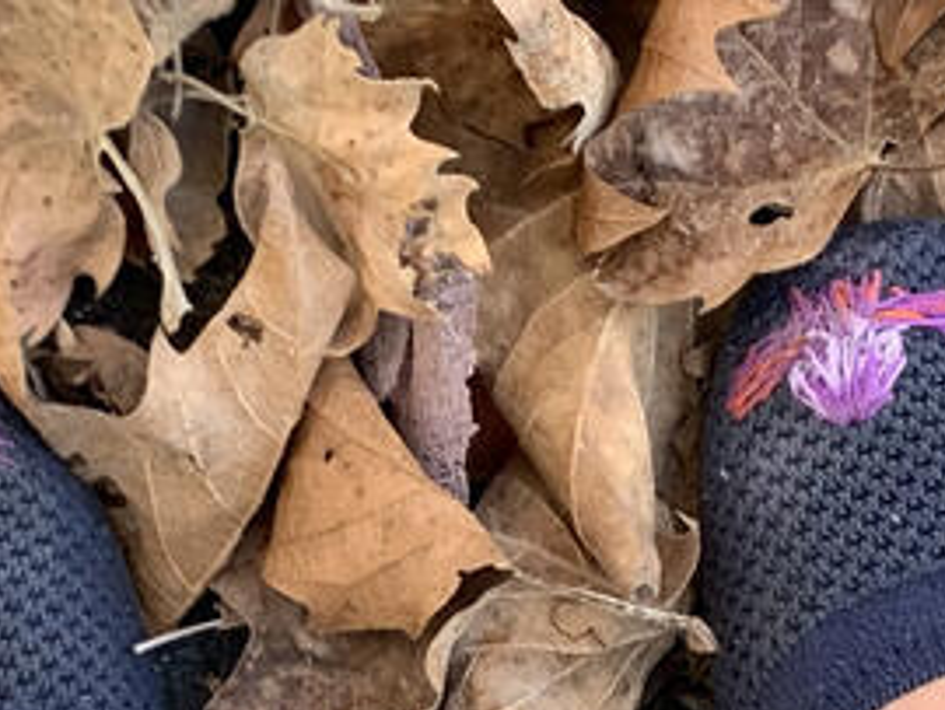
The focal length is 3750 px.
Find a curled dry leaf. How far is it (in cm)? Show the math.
Location: (215, 400)
Edges: (134, 585), (306, 211)
Span in pixels = √((306 - 134)² + (585 - 211)²) = 412 px
Real span ≈ 6.1 cm
Depth = focal length × real span / span in pixels = 3750 × 6.1 / 412 = 55.5 cm
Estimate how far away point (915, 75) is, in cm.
55.9
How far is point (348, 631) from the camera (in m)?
0.56
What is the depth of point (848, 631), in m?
0.54
